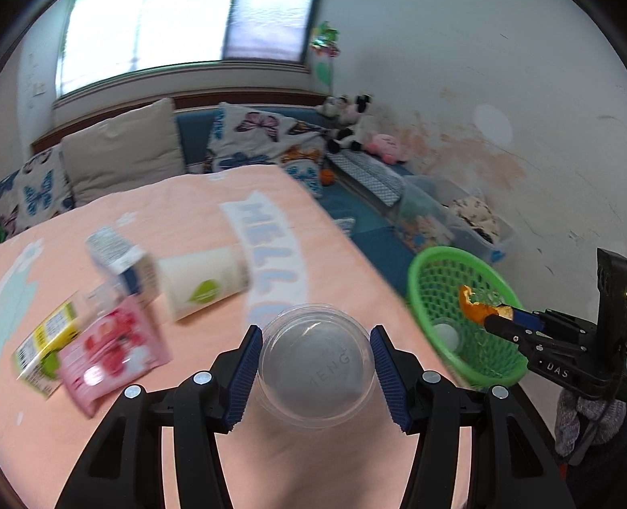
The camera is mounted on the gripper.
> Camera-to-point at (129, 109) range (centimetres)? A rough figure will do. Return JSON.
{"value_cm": 95}
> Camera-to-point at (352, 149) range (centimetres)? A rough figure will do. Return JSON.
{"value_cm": 121}
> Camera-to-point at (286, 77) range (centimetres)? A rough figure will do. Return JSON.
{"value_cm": 161}
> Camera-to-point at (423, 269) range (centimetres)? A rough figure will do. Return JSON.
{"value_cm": 39}
